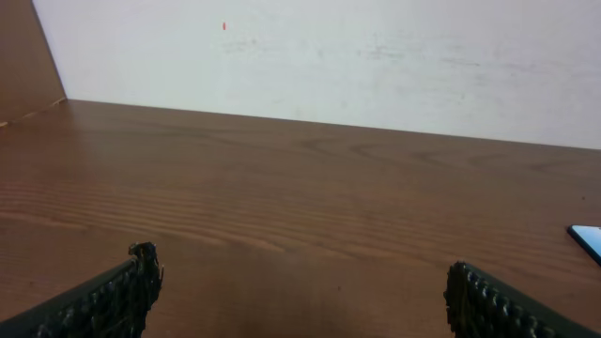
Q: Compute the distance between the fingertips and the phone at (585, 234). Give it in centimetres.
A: Roughly 43.9 cm
